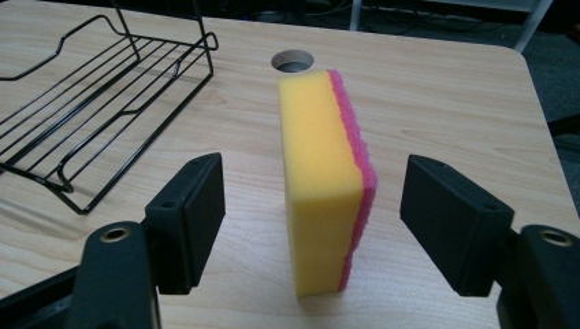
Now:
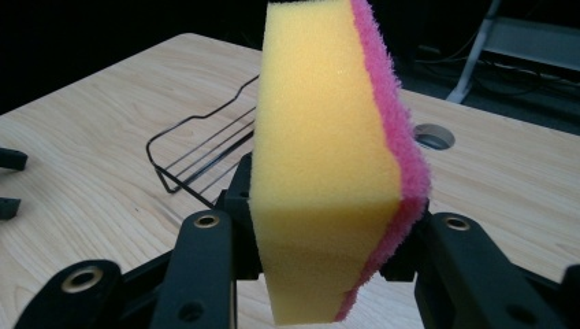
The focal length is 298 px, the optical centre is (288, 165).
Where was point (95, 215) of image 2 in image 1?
out of view
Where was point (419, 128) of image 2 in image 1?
[281, 56]
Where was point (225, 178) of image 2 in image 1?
[65, 147]
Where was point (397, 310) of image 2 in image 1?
[257, 227]
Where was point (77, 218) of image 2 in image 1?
out of view
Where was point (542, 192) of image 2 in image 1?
[390, 90]
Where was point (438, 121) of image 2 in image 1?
[298, 46]
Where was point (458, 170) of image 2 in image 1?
hidden
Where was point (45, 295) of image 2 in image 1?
on the gripper
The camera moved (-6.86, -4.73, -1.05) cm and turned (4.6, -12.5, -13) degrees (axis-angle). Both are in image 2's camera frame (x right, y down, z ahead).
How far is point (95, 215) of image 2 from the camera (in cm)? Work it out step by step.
Same point in image 1: out of view, so can't triangulate
Depth by eye ≈ 29.9 cm
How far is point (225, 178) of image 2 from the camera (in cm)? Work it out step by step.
Same point in image 1: (65, 147)
Lens distortion: small
With the camera's turn undone = (65, 147) rotated by (-4.6, 12.5, 13) degrees = (160, 135)
Shift in x = 160 − 225 = -65 px
Pixels from centre = 160 − 288 = -128 px
Depth = (focal length × move right − pixels from centre × move ahead) / shift = (298 × (-6.86) − (-128) × (-1.05)) / (-65) = (-2044.28 − 134.4) / (-65) = -2178.68 / (-65) = 33.5 cm
